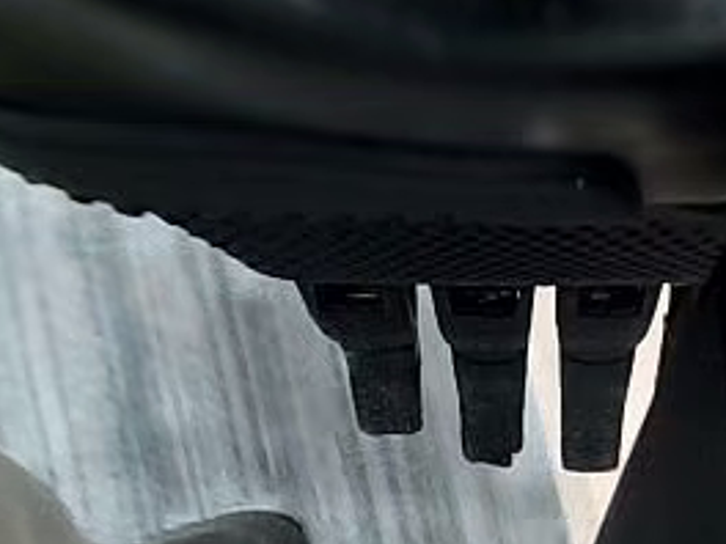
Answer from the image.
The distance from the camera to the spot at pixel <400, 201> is 2.7 in.
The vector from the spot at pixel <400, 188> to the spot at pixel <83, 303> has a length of 23.9 in.
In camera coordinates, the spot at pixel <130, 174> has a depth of 2.8 in.
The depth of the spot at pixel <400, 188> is 2.6 in.
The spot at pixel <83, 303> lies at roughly 25.3 in from the camera.
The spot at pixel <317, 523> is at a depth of 23.9 in.
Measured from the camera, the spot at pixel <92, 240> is 25.8 in away.
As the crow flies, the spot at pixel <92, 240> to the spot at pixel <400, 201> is 24.3 in.
